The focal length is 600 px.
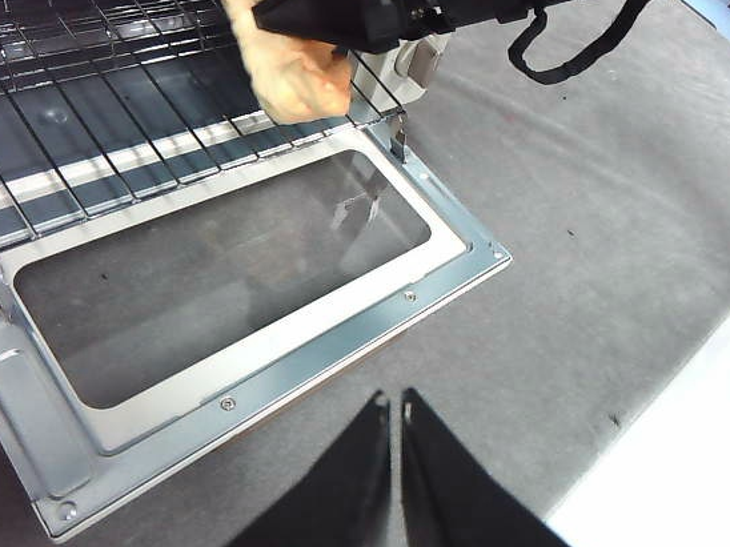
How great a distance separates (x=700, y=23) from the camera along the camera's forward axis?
2.631ft

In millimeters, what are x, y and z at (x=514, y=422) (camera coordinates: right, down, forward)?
(94, 94, 379)

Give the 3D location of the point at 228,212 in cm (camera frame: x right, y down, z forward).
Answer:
(-9.1, -4.1, 40.7)

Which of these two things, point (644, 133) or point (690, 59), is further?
point (690, 59)

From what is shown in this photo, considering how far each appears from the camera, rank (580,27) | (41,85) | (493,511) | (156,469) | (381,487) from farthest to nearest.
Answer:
(580,27), (41,85), (156,469), (381,487), (493,511)

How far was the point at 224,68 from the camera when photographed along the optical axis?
47.5cm

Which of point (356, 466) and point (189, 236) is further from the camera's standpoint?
point (189, 236)

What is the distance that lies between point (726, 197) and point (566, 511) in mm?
395

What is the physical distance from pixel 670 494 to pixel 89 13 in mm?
496

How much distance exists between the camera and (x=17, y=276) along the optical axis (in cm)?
34.5

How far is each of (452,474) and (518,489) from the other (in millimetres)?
296

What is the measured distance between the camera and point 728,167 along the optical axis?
61.6cm

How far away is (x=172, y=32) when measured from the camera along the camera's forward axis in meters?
0.458

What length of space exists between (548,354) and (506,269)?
7.2 cm

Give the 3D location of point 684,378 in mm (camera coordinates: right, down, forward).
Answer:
(234, 77, 436)

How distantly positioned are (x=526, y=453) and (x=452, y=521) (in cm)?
31.7

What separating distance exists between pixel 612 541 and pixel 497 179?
0.285m

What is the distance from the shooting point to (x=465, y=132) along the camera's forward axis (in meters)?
0.529

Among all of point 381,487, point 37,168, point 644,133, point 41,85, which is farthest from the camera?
point 644,133

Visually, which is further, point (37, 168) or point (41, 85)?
point (41, 85)

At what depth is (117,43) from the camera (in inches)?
17.14

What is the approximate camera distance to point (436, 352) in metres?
0.393

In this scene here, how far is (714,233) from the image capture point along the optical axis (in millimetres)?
546
